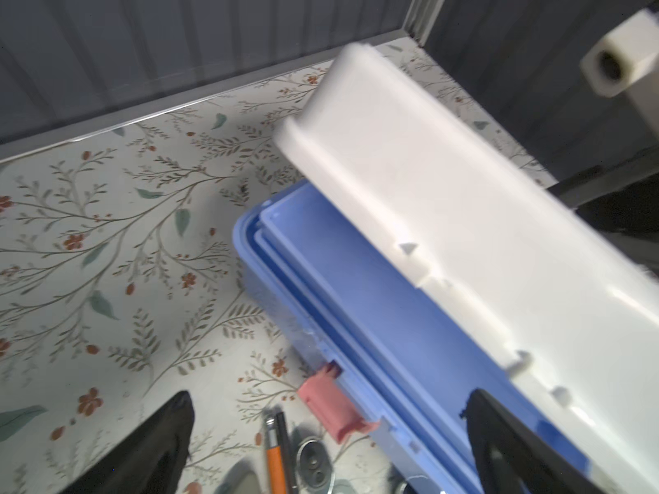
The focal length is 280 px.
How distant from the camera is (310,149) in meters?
0.136

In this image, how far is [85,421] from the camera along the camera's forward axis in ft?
0.677

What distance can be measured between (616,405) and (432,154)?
115mm

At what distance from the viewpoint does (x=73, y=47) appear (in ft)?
0.904

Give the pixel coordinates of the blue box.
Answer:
(361, 299)

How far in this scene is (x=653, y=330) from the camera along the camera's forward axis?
0.100 meters

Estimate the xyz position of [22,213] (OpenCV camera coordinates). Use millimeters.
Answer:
(-282, -29, 255)

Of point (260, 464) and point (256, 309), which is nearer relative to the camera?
point (260, 464)

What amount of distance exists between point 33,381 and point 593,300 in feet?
1.141

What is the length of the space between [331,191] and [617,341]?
125 millimetres

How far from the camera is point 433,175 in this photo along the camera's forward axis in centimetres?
11.9

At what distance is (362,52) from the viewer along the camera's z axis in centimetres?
12.4

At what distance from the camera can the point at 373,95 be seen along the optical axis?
123 millimetres

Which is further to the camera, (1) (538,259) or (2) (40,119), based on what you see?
(2) (40,119)

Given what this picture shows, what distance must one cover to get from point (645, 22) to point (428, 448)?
0.829 feet

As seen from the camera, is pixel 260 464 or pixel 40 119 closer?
pixel 260 464

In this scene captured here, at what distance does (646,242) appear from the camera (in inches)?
5.29

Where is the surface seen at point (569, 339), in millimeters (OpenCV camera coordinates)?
(93, 34, 108)
